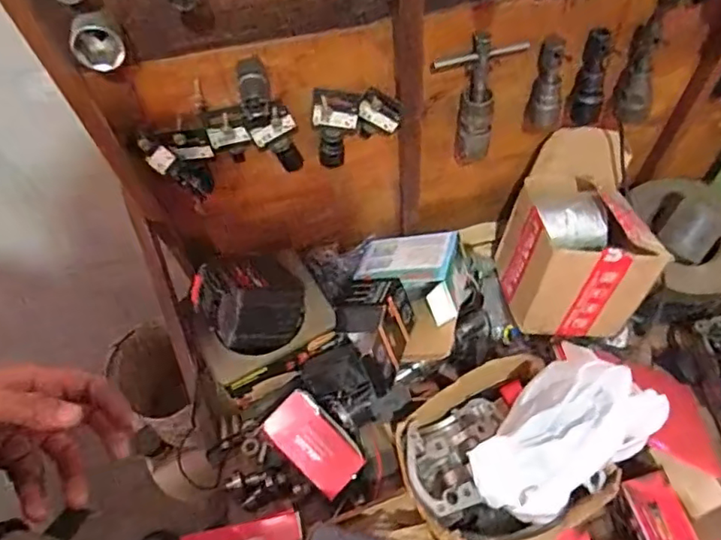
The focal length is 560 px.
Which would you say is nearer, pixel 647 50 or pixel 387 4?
pixel 387 4

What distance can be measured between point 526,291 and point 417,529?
0.337 m

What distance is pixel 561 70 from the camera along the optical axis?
63.0 cm

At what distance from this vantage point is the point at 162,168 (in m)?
0.647

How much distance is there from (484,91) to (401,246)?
27.1 centimetres

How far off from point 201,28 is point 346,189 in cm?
28.8

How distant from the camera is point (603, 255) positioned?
680 millimetres

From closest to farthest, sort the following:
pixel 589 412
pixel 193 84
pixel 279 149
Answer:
1. pixel 589 412
2. pixel 193 84
3. pixel 279 149

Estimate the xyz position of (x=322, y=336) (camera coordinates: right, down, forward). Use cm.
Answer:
(-5.0, 9.0, 75.9)

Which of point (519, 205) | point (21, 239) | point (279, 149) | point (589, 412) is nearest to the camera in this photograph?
point (589, 412)

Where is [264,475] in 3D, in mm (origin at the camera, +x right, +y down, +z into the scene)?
(-124, 270, 734)

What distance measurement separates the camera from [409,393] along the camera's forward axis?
2.511 feet

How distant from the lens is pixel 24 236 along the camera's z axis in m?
1.045

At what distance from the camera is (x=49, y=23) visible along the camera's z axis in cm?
51.3

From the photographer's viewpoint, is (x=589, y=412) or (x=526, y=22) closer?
(x=589, y=412)

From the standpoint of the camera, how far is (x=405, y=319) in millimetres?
756

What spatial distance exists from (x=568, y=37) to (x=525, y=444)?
0.443m

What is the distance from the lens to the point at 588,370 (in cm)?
55.1

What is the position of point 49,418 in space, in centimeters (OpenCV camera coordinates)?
(-19.9, 9.6, 37.2)

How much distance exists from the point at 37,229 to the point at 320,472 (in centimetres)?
69.7

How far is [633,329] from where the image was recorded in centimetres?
82.4

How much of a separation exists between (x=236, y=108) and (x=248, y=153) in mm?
73

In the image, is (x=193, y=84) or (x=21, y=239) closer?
(x=193, y=84)
